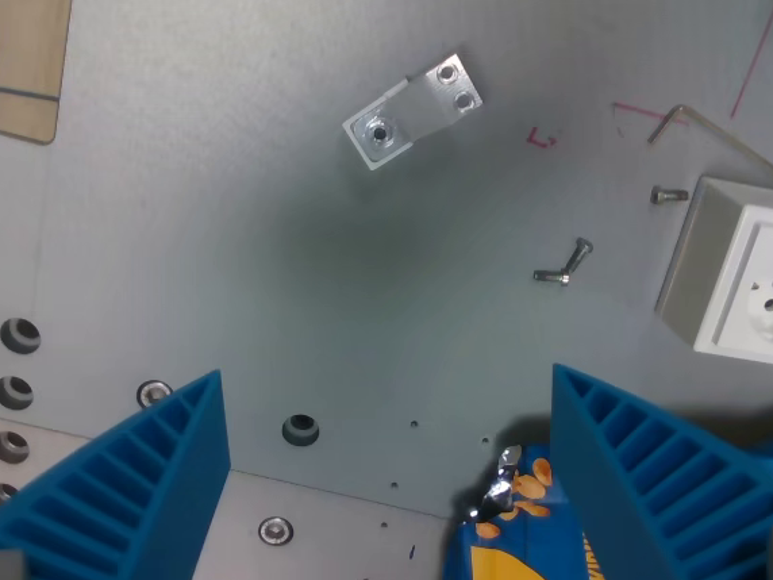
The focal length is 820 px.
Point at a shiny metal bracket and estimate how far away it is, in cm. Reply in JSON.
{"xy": [414, 110], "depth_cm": 29.2}
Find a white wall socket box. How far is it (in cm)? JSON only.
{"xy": [756, 275], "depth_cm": 29.3}
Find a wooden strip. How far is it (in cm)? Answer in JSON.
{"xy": [26, 65], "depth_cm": 29.8}
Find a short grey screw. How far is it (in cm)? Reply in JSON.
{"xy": [669, 195], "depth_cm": 31.9}
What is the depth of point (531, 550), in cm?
35.4
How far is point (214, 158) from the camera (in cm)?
31.2
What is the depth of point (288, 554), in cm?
38.9
